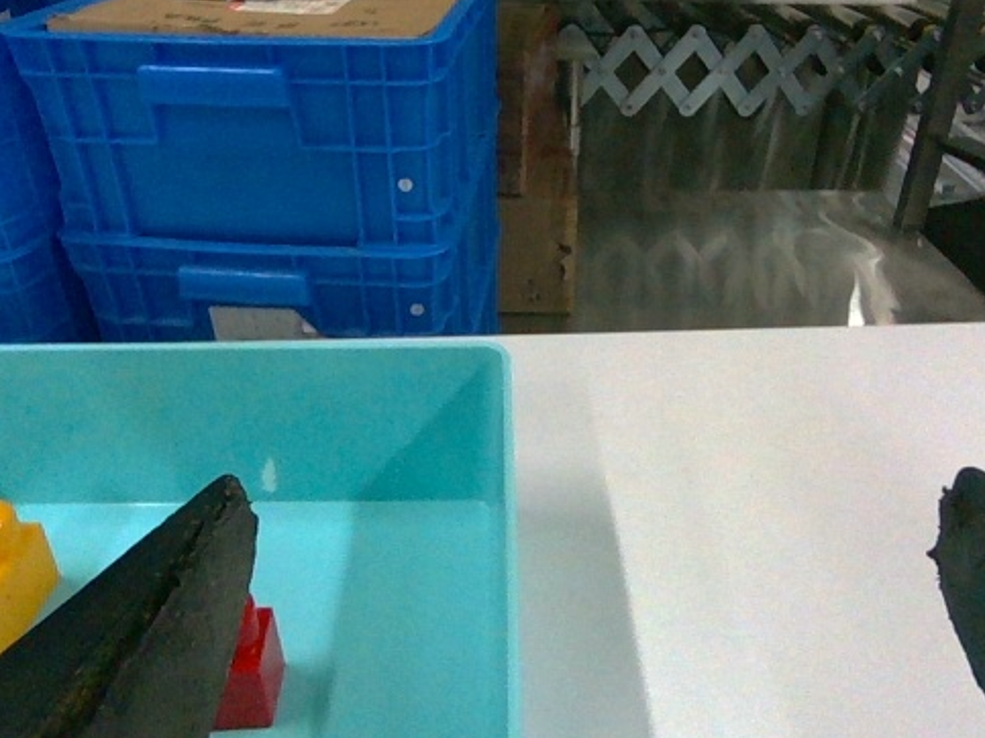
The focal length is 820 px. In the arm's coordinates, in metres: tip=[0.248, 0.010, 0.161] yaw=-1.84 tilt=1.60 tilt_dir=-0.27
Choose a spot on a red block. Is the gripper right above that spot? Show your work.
Red block: pixel (255, 667)
Spot straight below the gripper: below the image
Offset right in the image: about -0.109 m
Offset up in the image: about 0.136 m
Image right, in the arm's axes = (cos(yaw), sin(yaw)) = (cos(-1.84), sin(-1.84)) = (-0.266, -0.964)
Image up, in the arm's axes = (-sin(yaw), cos(yaw)) = (0.964, -0.266)
Move = offset right * image right + offset up * image up = -0.109 * (-0.266, -0.964) + 0.136 * (0.964, -0.266) = (0.160, 0.069) m
New position = tip + move = (0.248, 0.010) + (0.160, 0.069) = (0.408, 0.079) m
Distance to move = sqrt(0.160^2 + 0.069^2) = 0.174 m
Lined up (within 0.02 m)? 0.174 >= 0.02, so no
